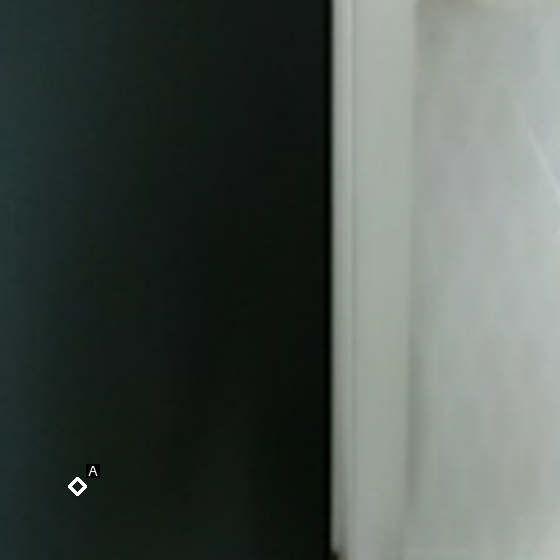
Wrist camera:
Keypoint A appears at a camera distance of 0.109 m.
